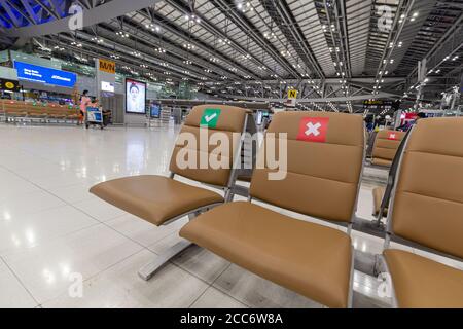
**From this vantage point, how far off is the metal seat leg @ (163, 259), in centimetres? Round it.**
Roughly 111 cm

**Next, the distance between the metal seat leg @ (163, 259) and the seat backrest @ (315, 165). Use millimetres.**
Roughly 757 mm

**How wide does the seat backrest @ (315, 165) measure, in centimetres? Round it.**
Roughly 44 cm

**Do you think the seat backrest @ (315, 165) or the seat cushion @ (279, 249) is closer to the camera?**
The seat cushion

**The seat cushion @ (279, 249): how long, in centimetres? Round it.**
Roughly 49 cm

